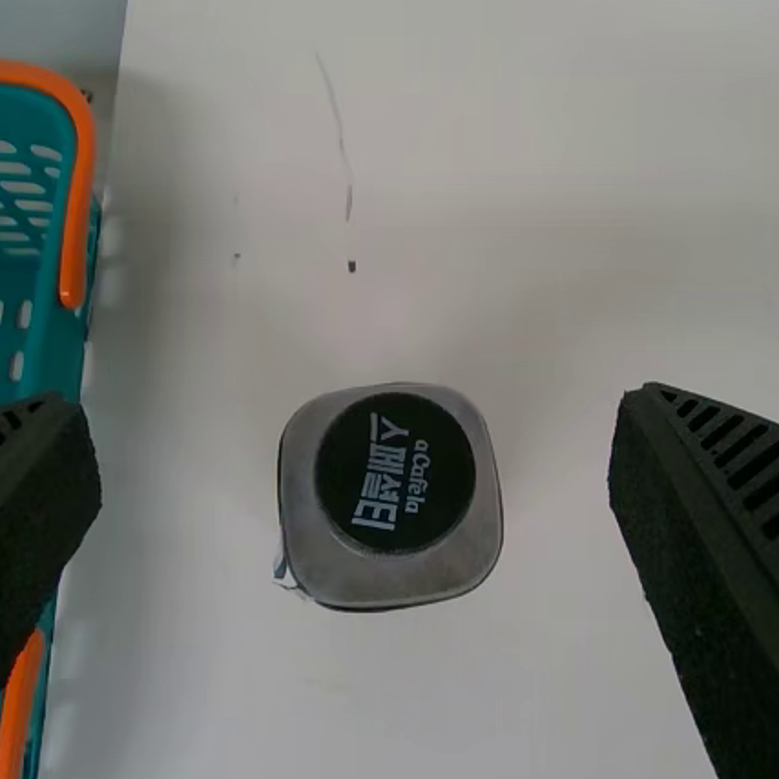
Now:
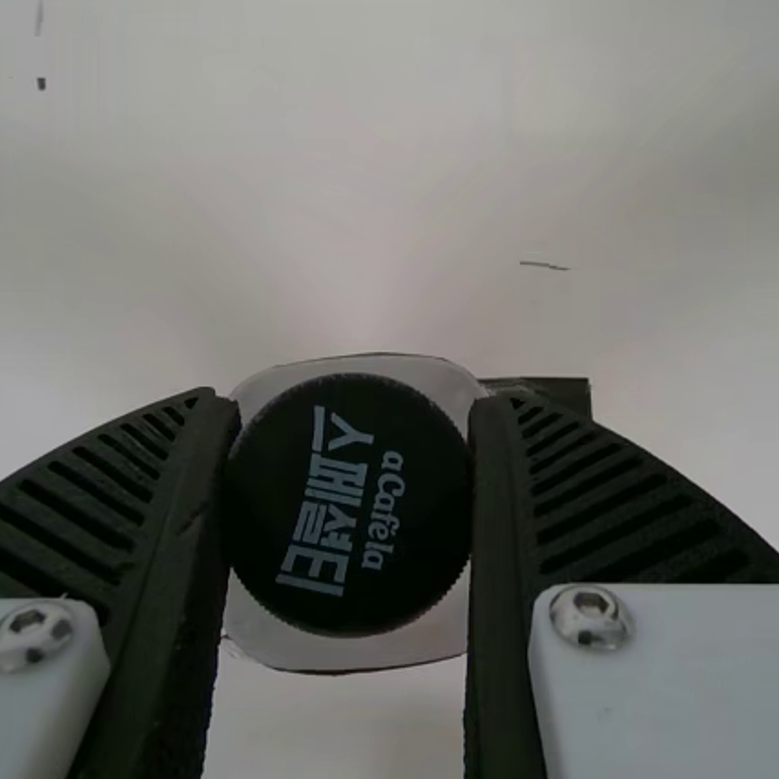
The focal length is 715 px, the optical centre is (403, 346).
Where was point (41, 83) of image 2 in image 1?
[351, 265]
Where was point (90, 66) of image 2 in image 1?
[396, 248]
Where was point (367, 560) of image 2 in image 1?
moved
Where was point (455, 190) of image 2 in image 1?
[751, 373]
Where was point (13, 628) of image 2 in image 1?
on the gripper
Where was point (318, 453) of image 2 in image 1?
moved
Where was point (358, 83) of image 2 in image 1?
[649, 264]
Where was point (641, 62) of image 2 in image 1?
out of view
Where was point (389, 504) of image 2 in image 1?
moved
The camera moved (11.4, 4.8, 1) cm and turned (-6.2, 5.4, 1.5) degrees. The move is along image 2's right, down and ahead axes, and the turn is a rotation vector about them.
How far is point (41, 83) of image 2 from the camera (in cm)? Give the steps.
In image 1: (351, 265)
Lens distortion: small
Corrected for the turn = (351, 265) rotated by (6.2, -5.4, -1.5) degrees = (278, 186)
Shift in x = 278 - 41 = 237 px
Pixels from centre = 278 - 403 = -125 px
Depth = (focal length * move right - pixels from centre * move ahead) / shift = (715 * 11.4 - (-125) * 1) / 237 = (8151 - (-125)) / 237 = 8276 / 237 = 34.9 cm
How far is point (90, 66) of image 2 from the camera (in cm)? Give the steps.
In image 1: (396, 248)
Lens distortion: small
Corrected for the turn = (396, 248) rotated by (6.2, -5.4, -1.5) degrees = (324, 168)
Shift in x = 324 - 90 = 234 px
Pixels from centre = 324 - 403 = -79 px
Depth = (focal length * move right - pixels from centre * move ahead) / shift = (715 * 11.4 - (-79) * 1) / 234 = (8151 - (-79)) / 234 = 8230 / 234 = 35.2 cm
